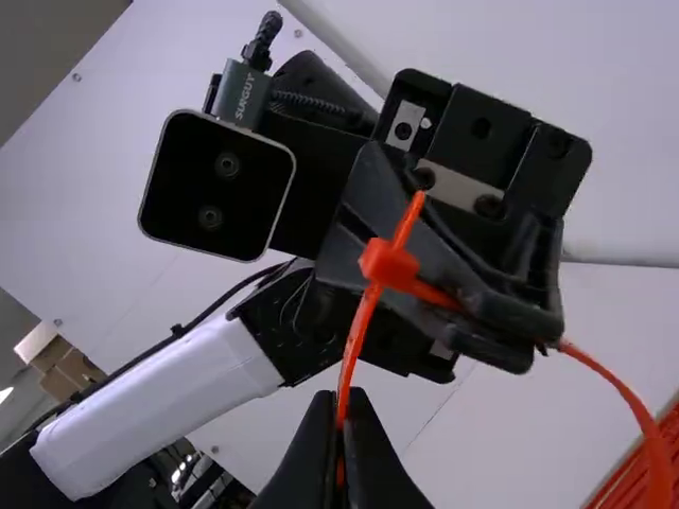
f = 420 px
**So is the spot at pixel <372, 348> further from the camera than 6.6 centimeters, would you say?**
yes

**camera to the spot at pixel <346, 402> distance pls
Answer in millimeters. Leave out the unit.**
82

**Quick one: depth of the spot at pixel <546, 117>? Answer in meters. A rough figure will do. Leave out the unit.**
0.58

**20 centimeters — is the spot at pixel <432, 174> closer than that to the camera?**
yes

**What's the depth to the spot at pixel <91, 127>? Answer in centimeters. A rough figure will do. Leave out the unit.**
79

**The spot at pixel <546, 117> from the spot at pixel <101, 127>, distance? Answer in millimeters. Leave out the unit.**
782

